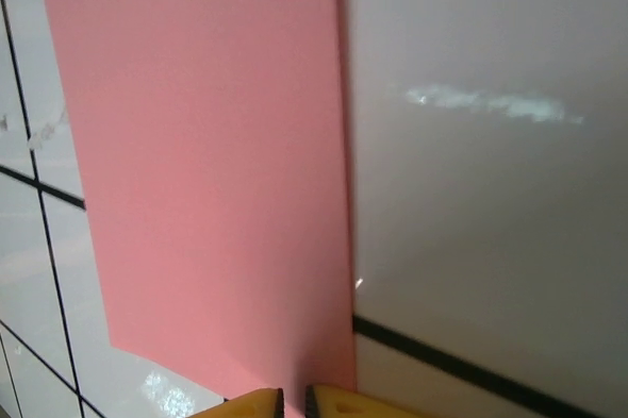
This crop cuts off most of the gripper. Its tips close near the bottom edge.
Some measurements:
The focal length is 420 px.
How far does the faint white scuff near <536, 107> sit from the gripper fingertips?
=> 7.3 cm
